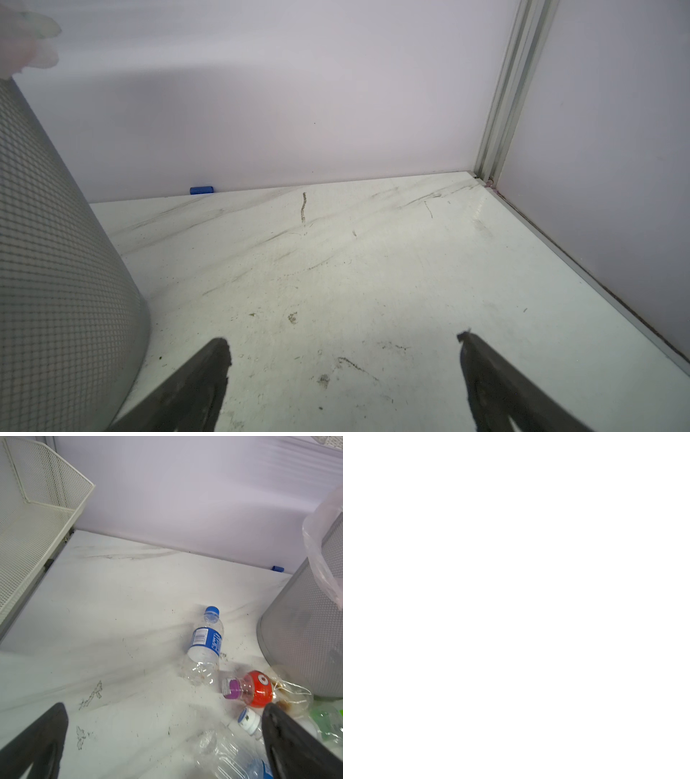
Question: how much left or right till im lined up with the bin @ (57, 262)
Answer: 0.143m to the left

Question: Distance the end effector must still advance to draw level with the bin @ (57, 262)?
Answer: 0.039m

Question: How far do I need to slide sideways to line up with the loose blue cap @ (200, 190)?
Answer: 0.236m to the left

